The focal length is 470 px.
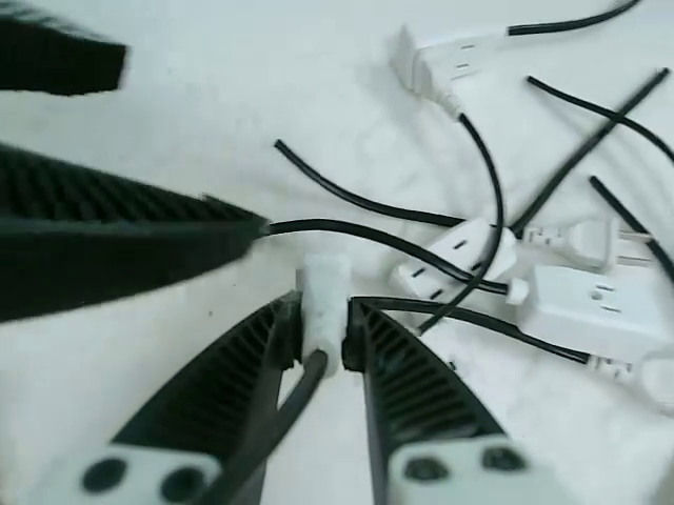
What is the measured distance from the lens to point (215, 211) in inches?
3.49

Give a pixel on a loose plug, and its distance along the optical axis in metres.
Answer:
(585, 237), 0.210 metres

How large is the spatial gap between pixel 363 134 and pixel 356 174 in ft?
0.081

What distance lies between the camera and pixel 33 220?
0.231 ft

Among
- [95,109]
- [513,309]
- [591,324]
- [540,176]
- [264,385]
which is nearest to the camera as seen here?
[264,385]

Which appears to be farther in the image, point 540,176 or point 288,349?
point 540,176

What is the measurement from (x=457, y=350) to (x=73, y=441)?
0.555ft

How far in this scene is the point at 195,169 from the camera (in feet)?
0.825

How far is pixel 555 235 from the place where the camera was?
21.4cm

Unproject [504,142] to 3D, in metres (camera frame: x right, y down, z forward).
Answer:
(0.080, -0.056, 0.243)

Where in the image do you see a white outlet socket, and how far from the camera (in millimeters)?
[453, 258], 200 millimeters

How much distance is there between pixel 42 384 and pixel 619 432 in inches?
9.69

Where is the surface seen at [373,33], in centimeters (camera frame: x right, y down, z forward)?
(1.5, -12.9, 27.9)

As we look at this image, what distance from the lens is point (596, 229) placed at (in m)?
0.210

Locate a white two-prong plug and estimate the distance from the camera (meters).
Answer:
[323, 282], 0.133 meters

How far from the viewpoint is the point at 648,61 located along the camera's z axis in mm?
256

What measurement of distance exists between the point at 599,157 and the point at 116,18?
0.969 feet

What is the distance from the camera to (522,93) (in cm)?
25.4

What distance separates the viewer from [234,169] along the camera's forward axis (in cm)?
25.0

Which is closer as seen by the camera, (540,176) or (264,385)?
(264,385)
